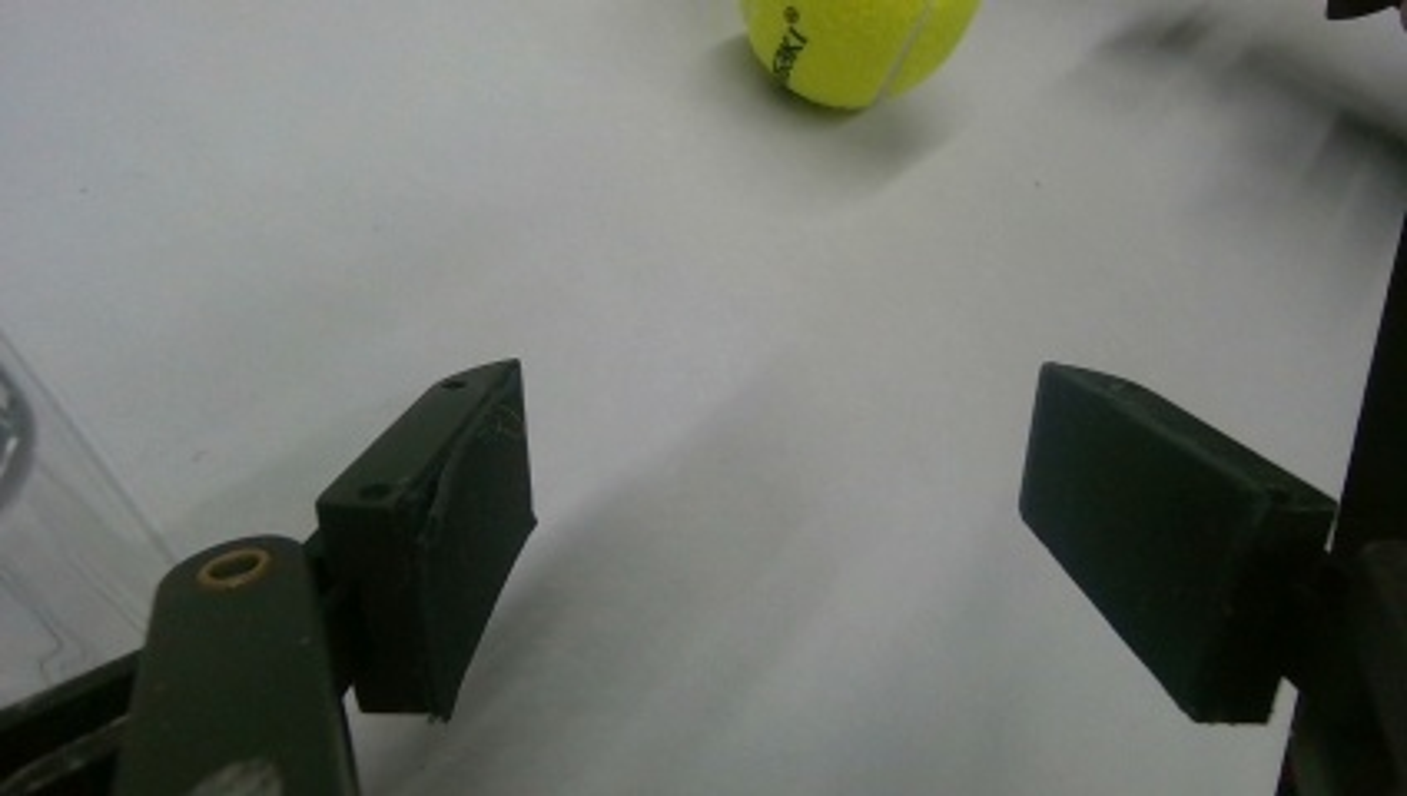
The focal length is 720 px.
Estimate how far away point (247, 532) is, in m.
0.116
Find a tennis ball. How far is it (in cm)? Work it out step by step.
Pixel: (847, 51)
Endpoints: (758, 54), (947, 54)
Apparent span = 947 - 758 = 189 px
Physical span ~ 5.0 cm
Distance from the camera = focal length * physical span / apparent span = 720 * 5.0 / 189 = 19.0 cm
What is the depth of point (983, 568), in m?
0.147
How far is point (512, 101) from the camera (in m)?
0.182
